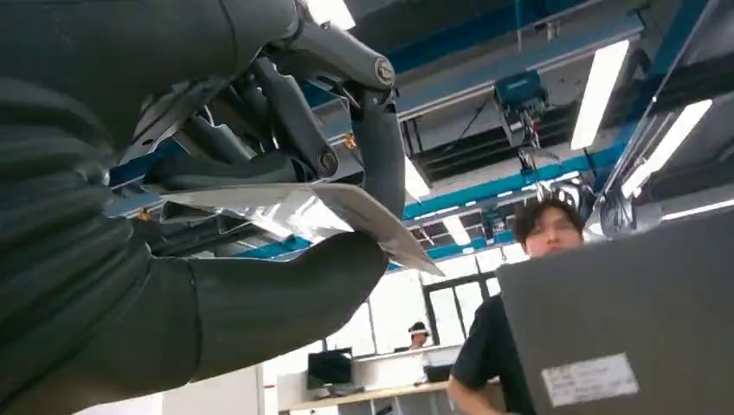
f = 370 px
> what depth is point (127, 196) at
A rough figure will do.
~333 centimeters.
